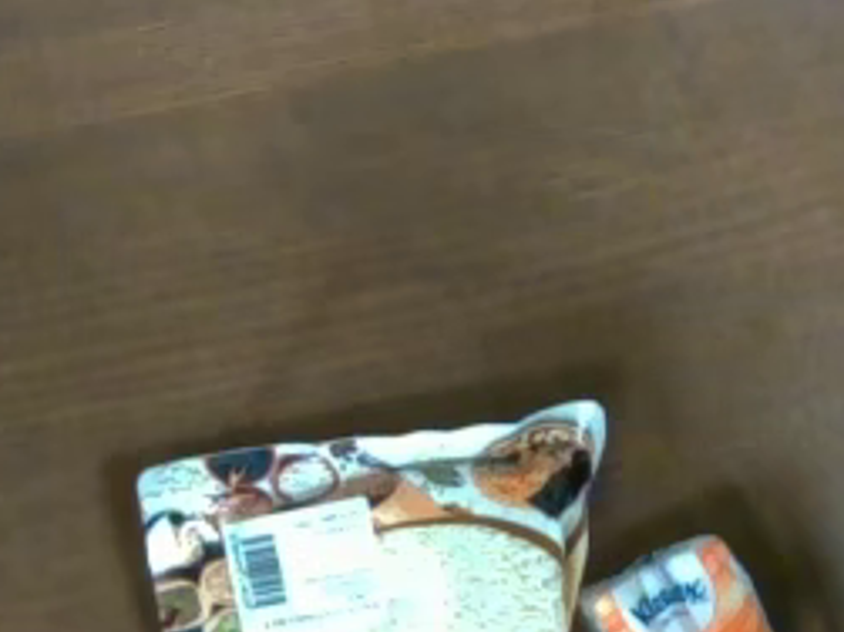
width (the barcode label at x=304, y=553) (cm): 4.8
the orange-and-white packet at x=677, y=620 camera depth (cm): 35.1
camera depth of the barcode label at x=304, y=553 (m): 0.358
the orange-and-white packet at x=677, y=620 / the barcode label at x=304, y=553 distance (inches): 4.8
